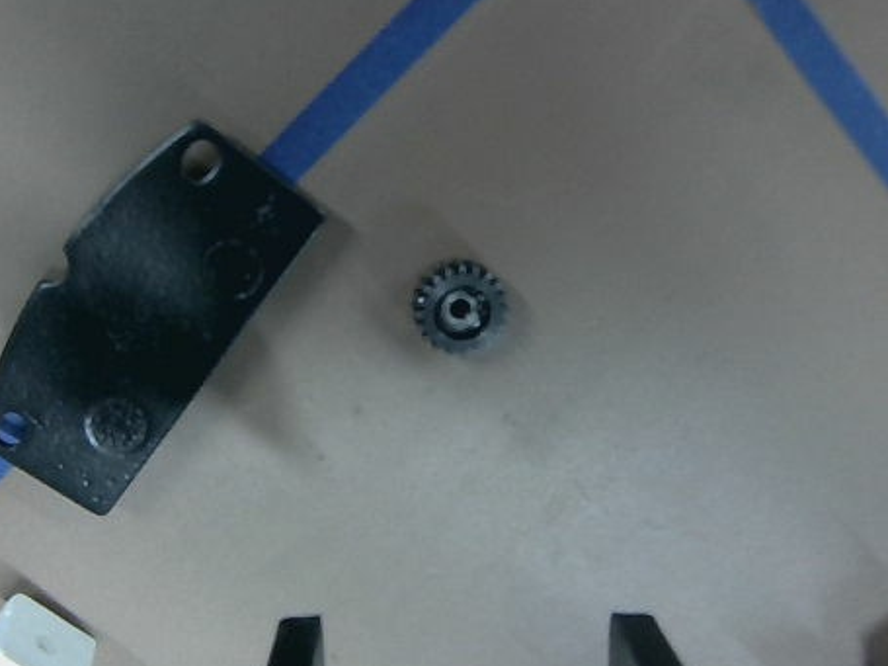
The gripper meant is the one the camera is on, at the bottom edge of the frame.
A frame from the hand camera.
What up/down adjustment of the end effector, in its own frame, centers it on the small black bearing gear? Move 60 millimeters up.
Is the small black bearing gear beyond where the jaws end up after a 100 millimeters advance along their pointing direction? Reply YES or NO. NO.
